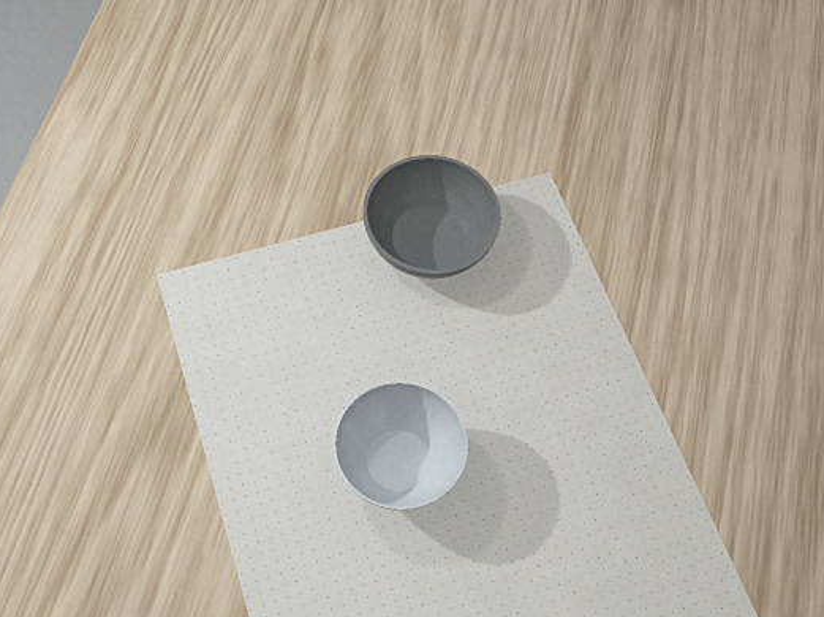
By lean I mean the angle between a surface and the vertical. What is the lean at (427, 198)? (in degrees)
45
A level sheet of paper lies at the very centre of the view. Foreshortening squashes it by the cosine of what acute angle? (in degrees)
27
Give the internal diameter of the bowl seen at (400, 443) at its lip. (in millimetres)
99
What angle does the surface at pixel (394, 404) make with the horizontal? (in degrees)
59
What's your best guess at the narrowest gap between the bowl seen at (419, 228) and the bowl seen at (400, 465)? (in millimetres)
103
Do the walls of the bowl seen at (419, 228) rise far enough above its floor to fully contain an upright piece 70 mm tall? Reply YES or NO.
NO.
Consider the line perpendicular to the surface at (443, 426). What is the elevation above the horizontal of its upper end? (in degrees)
30
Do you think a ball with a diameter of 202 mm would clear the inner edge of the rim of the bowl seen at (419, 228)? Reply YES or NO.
NO.
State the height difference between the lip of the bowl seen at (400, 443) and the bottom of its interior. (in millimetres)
44
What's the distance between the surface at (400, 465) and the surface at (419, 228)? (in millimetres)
226
